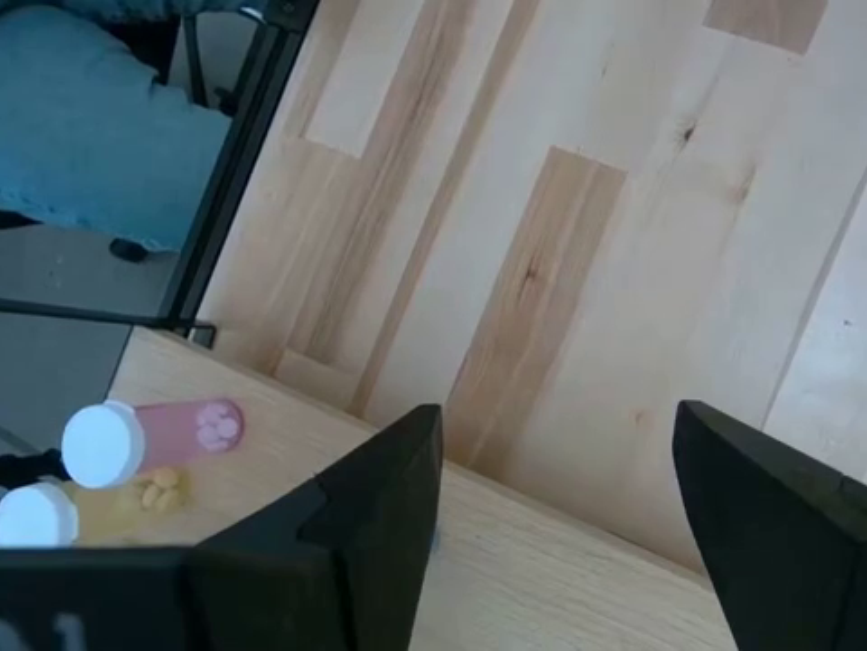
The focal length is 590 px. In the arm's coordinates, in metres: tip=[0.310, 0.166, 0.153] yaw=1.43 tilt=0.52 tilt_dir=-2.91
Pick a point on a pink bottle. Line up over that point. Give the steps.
Pink bottle: at (123, 440)
Spot straight below the gripper: (603, 411)
Offset right in the image ~ -0.148 m
Offset up in the image ~ -0.009 m
Image right, in the arm's axes = (cos(yaw), sin(yaw)) = (cos(1.43), sin(1.43)) = (0.140, 0.990)
Image up, in the arm's axes = (-sin(yaw), cos(yaw)) = (-0.990, 0.140)
Move = offset right * image right + offset up * image up = -0.148 * (0.140, 0.990) + (-0.009) * (-0.990, 0.140) = (-0.012, -0.148) m
Goal = tip + move = (0.310, 0.166) + (-0.012, -0.148) = (0.298, 0.018) m
Length of the move = sqrt((-0.012)**2 + (-0.148)**2) = 0.148 m
Lined up to begin with (within 0.02 m)? 0.148 >= 0.02, so no
